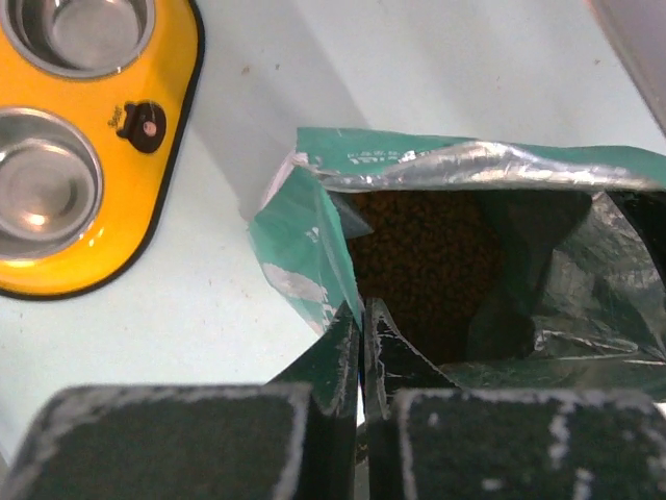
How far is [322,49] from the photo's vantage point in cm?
51.0

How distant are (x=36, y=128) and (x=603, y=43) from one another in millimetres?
656

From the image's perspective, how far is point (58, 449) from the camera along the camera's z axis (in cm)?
3.3

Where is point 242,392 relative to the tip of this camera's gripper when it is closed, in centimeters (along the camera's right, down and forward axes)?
(-1.8, -0.8, -11.4)

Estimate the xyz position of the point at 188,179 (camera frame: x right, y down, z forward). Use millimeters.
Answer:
(-151, -74, 486)

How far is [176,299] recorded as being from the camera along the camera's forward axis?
0.48 meters

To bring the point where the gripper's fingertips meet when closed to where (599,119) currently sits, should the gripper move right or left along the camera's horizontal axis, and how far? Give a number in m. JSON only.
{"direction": "right", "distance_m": 0.332}

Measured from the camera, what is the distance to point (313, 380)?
3.20 inches

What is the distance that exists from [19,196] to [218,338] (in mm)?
235

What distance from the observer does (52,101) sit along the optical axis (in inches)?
16.99

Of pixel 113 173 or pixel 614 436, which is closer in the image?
pixel 614 436

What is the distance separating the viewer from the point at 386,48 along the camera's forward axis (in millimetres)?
518

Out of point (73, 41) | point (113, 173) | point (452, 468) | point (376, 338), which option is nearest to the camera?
point (452, 468)

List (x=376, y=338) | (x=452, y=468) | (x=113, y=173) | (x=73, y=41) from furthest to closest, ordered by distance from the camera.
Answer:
1. (x=73, y=41)
2. (x=113, y=173)
3. (x=376, y=338)
4. (x=452, y=468)

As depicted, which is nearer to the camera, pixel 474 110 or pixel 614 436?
pixel 614 436

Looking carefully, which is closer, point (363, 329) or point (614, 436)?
point (614, 436)

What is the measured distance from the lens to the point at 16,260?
0.42m

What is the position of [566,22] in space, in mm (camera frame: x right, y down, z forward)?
(299, -292, 547)

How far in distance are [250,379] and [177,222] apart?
0.18 m

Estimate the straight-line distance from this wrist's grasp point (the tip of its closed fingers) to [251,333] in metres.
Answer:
0.36

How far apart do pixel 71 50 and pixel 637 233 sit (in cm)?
52.9

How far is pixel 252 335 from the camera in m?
0.48

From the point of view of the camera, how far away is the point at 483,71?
0.53 metres

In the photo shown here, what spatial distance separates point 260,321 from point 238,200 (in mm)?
131

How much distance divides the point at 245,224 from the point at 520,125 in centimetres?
35.0

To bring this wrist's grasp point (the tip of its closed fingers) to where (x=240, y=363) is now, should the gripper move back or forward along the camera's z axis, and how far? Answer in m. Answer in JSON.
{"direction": "forward", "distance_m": 0.333}

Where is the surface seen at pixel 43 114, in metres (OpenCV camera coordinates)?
(-0.264, -0.124, 0.429)
